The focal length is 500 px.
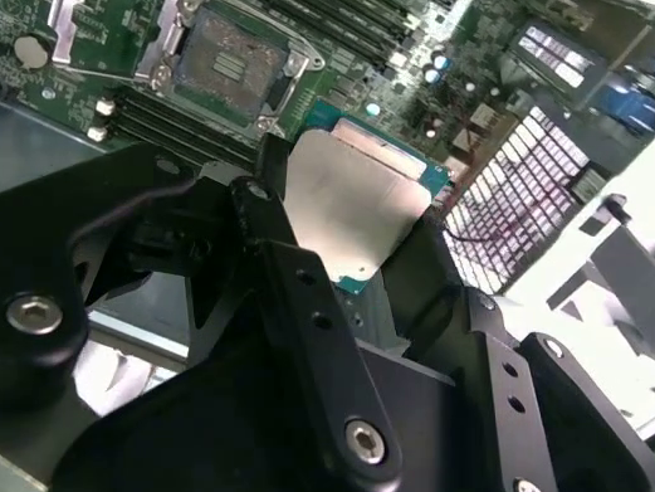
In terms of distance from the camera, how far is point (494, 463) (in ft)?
0.238

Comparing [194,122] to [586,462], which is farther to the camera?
[194,122]

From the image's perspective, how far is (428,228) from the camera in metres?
0.146

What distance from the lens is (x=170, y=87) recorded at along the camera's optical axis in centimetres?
31.2

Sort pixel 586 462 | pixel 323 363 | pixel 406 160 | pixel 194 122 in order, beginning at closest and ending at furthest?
1. pixel 323 363
2. pixel 586 462
3. pixel 406 160
4. pixel 194 122

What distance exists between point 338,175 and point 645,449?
92 mm

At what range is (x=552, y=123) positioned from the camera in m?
0.258

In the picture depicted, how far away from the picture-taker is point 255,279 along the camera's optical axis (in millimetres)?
88

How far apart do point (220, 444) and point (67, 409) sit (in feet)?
0.065

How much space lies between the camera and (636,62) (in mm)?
197

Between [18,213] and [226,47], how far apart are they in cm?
25.3

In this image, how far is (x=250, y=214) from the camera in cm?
10.1

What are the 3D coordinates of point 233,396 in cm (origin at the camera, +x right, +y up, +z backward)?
(-1.3, -2.1, -7.0)

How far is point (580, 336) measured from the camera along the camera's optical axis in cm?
45.6

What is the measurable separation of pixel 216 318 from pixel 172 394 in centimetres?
3.4

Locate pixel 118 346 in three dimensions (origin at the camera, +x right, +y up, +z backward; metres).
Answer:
(-0.099, -0.048, -0.236)

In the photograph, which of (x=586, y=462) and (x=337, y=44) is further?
(x=337, y=44)

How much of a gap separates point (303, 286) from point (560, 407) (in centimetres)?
6.2

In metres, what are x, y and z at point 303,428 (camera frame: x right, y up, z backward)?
(-0.003, -0.023, -0.064)

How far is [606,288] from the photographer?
379 mm

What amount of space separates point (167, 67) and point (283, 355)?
0.277m

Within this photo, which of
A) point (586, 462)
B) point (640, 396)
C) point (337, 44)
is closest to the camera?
point (586, 462)

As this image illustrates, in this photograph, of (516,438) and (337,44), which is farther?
(337,44)
